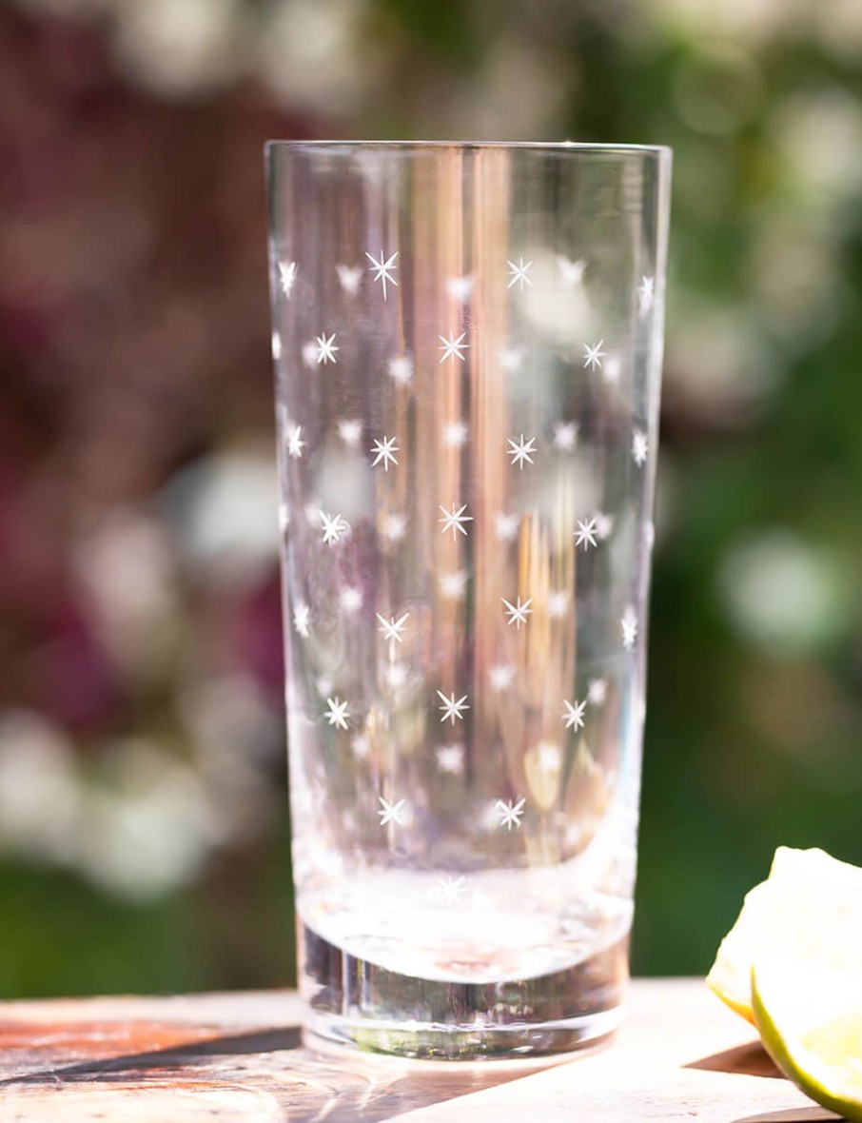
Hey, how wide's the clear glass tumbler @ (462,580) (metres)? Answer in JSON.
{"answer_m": 0.059}
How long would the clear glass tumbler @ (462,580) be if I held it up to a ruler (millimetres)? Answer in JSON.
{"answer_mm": 150}
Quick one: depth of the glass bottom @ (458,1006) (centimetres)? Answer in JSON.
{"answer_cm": 43.3}
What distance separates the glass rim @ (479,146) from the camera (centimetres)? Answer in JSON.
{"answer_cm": 42.3}
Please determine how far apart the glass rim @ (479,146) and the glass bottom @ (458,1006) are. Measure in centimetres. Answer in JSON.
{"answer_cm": 14.0}
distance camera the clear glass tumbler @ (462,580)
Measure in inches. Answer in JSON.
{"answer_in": 16.9}
